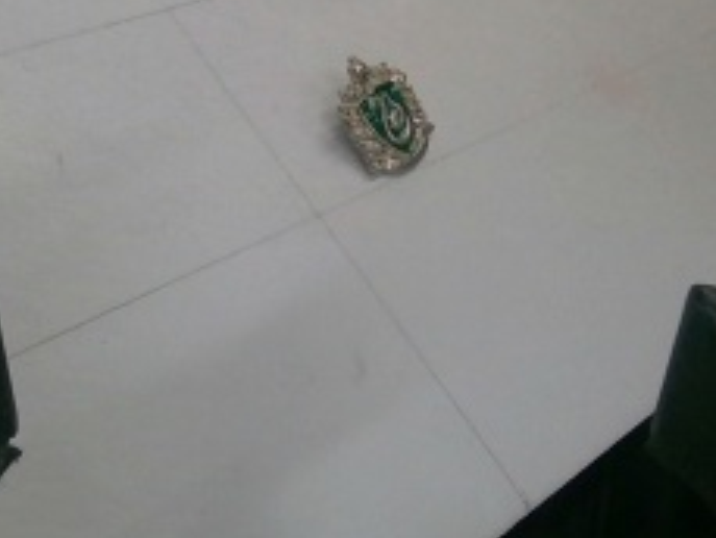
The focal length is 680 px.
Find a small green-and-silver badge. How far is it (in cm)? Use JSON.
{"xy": [386, 114], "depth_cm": 22.3}
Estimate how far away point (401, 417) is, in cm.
19.3
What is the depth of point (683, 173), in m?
0.264
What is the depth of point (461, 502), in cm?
18.7
